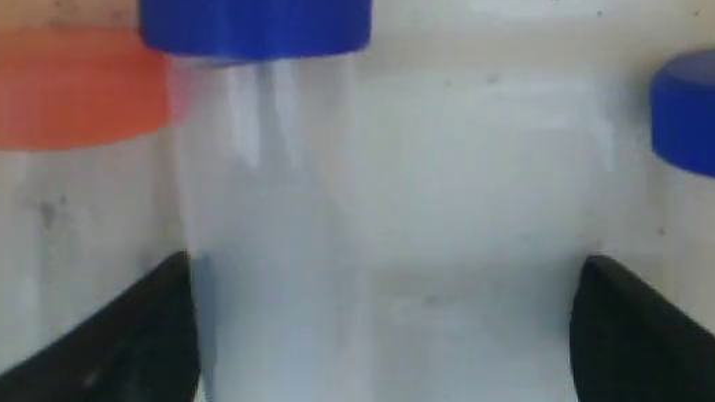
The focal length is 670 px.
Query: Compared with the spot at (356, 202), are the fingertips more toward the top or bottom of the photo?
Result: bottom
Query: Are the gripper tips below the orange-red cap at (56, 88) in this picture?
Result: yes
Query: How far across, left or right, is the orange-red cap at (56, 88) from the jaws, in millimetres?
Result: left 46
